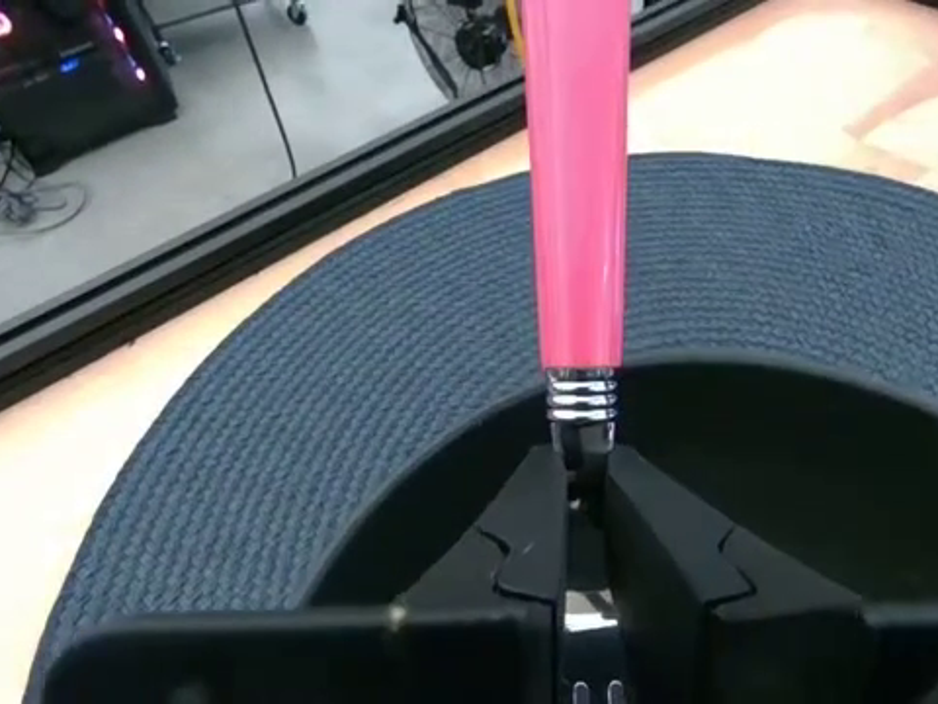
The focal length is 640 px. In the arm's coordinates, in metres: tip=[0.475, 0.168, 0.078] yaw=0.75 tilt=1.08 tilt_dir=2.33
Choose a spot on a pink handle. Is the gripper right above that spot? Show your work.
Pink handle: pixel (573, 186)
Spot straight below the gripper: (577, 469)
Gap right in the image ≈ -0.001 m
Gap up in the image ≈ 0.023 m
Image right, in the arm's axes = (cos(yaw), sin(yaw)) = (cos(0.75), sin(0.75)) = (0.732, 0.682)
Image up, in the arm's axes = (-sin(yaw), cos(yaw)) = (-0.682, 0.732)
Move = gap right × image right + gap up × image up = -0.001 × (0.732, 0.682) + 0.023 × (-0.682, 0.732) = (-0.016, 0.016) m
New position = tip + move = (0.475, 0.168) + (-0.016, 0.016) = (0.459, 0.184) m
Distance to move = √((-0.016)² + 0.016²) = 0.023 m
Lined up (within 0.02 m)? 0.023 ≥ 0.02, so no
